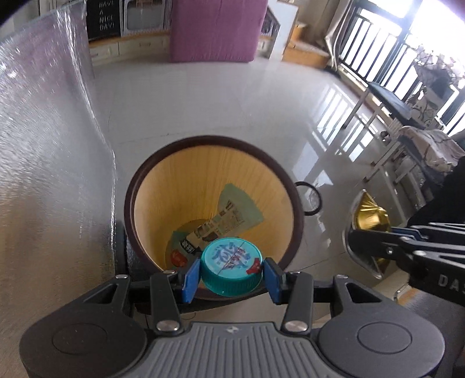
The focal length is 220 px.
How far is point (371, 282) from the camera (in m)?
0.83
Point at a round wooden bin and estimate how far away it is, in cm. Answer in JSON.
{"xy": [139, 186], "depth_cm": 27.8}
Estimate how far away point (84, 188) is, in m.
0.30
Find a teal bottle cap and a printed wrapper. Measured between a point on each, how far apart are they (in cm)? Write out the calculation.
Teal bottle cap: pixel (231, 269), depth ≈ 13.1 cm
Printed wrapper: pixel (230, 217), depth ≈ 42.9 cm
Gap in the image plane ≈ 2.7 cm
Depth gap = 42.9 - 13.1 = 29.8 cm
Total distance = √(gap in the image plane² + depth gap²) = √(2.7² + 29.8²) = 29.9 cm
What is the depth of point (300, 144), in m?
1.18
